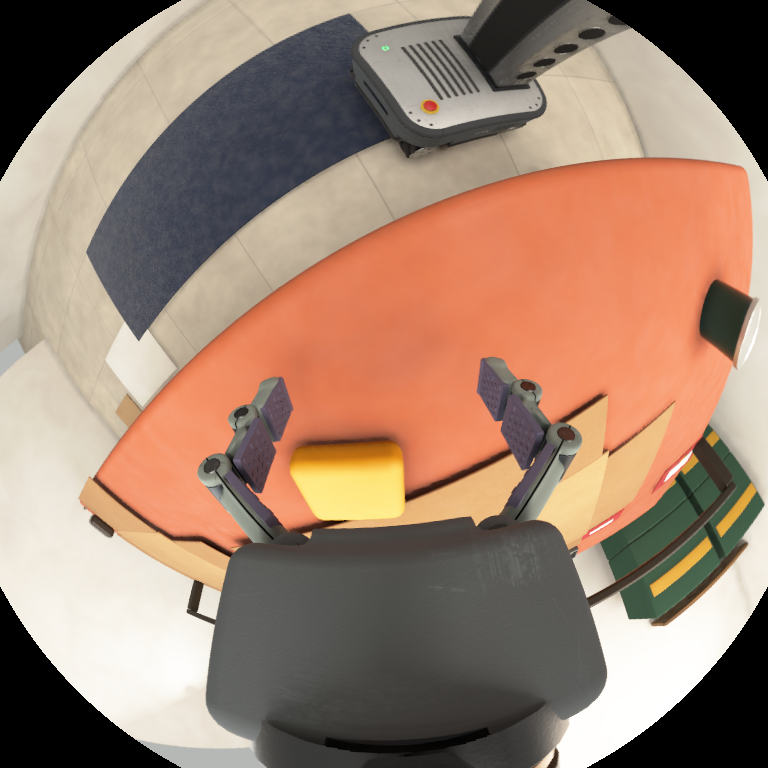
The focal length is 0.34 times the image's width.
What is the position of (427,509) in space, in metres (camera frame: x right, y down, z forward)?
(0.051, 0.148, 0.281)

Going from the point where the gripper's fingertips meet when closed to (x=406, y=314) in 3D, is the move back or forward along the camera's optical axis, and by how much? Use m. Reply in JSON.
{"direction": "forward", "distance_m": 0.024}

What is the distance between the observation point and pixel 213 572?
0.576 m

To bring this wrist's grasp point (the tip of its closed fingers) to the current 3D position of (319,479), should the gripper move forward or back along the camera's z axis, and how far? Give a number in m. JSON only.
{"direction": "forward", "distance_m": 0.063}

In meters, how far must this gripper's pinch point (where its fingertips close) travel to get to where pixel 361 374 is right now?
0.052

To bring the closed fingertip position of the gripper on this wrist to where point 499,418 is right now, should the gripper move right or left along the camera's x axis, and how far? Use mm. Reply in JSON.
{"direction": "right", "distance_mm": 58}

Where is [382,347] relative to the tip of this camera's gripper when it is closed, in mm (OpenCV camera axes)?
(-1, -25, 37)

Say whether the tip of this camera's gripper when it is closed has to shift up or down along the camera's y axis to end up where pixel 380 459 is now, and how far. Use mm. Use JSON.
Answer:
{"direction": "down", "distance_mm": 61}

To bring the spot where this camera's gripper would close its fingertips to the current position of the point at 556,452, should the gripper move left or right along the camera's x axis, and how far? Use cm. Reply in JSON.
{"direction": "right", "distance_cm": 6.0}

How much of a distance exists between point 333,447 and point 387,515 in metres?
0.096

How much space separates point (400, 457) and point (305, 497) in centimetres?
10.0

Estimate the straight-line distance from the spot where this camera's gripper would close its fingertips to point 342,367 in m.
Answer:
0.055

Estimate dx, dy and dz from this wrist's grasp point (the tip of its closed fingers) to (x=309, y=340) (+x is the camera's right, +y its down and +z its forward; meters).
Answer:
(-0.050, -0.029, 0.032)

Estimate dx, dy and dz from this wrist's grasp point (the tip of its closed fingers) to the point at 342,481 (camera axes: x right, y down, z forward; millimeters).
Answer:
(-34, 81, 65)

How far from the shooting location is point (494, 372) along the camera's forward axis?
12.0 centimetres

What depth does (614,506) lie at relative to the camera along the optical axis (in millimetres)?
426

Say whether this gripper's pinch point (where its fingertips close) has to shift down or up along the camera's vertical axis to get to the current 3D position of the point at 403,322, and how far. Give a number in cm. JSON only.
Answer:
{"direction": "up", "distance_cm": 4.0}

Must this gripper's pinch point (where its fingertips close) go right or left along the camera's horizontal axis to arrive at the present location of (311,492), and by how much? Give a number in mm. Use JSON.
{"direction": "left", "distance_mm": 65}

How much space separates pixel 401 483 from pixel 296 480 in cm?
9.1

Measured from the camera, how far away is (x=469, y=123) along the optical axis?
38.9cm
